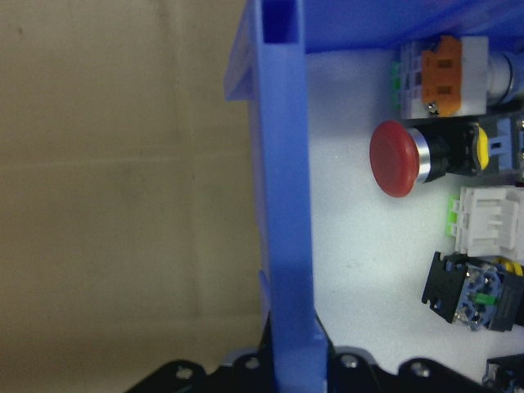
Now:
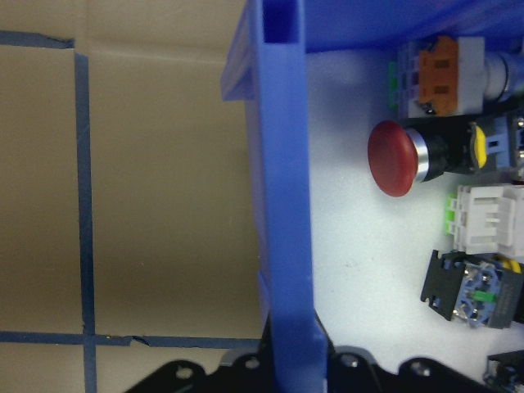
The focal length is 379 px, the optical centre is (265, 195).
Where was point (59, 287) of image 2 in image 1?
out of view
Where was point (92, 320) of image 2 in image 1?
out of view
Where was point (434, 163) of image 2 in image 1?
moved
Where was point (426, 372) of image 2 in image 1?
on the gripper
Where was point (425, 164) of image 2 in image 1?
moved
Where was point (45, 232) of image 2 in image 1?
out of view
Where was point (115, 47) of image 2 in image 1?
out of view
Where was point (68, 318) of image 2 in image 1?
out of view
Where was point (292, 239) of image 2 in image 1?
moved
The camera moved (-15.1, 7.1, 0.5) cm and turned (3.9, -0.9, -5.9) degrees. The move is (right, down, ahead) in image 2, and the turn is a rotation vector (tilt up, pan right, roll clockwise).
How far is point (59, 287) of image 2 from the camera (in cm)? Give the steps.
Match in image 1: out of view, so can't triangulate
Depth ≈ 31.3 cm
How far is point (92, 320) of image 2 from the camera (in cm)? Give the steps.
Match in image 1: out of view, so can't triangulate
Depth ≈ 32.0 cm
